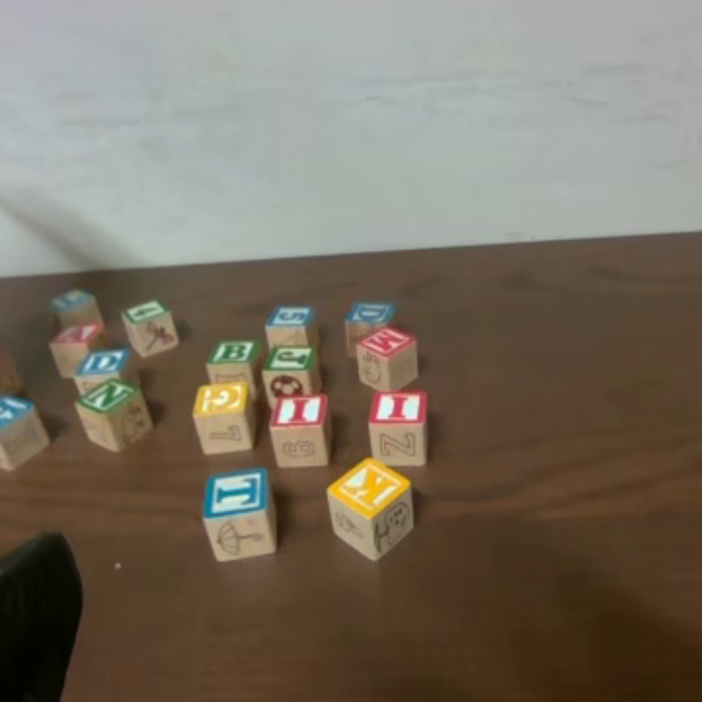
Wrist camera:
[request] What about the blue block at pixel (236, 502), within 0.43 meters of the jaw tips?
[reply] yes
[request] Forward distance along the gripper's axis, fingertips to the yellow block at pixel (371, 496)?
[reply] Around 17.1 centimeters to go.
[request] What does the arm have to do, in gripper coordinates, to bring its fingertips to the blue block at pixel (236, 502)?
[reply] In the end effector's own frame, reaching the blue block at pixel (236, 502) takes a move of 7.1 centimeters to the left, 12.1 centimeters down and 17.2 centimeters forward.
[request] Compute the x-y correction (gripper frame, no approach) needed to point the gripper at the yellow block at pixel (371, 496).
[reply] You'd move 0.7 centimeters to the left and 11.6 centimeters down.
